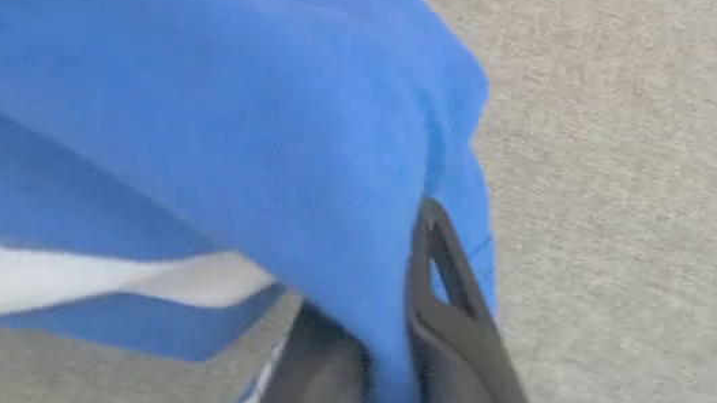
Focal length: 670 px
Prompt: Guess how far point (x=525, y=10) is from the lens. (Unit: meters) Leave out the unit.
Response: 0.23

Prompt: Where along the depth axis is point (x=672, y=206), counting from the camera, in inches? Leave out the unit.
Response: 8

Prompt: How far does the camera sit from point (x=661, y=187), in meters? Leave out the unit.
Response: 0.21

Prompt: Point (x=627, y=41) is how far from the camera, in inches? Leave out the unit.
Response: 9

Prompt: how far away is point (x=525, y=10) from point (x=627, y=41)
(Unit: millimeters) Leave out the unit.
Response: 38

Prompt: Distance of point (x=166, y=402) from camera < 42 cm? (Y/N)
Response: Y

